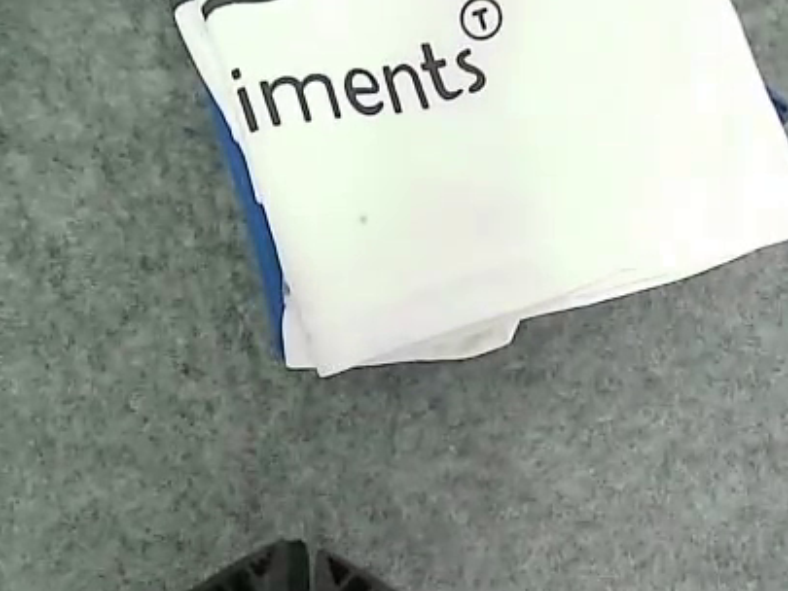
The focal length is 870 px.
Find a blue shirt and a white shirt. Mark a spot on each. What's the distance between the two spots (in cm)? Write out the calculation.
Blue shirt: at (246, 214), depth ≈ 26.0 cm
White shirt: at (504, 135), depth ≈ 24.4 cm
Difference across the image ≈ 7.6 cm
Depth difference = 26.0 - 24.4 = 1.6 cm
Straight-line distance = √(difference across the image² + depth difference²) = √(7.6² + 1.6²) = 7.8 cm
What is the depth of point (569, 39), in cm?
24.7
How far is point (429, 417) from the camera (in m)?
0.272
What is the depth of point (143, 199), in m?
0.257
